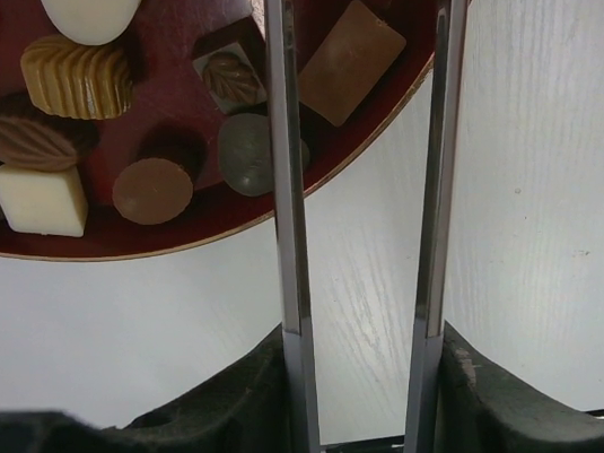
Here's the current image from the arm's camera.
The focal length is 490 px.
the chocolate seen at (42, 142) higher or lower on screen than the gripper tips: higher
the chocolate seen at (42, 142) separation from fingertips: 5.0in
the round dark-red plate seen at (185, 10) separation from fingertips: 4.5in
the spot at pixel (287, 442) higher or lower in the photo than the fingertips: lower
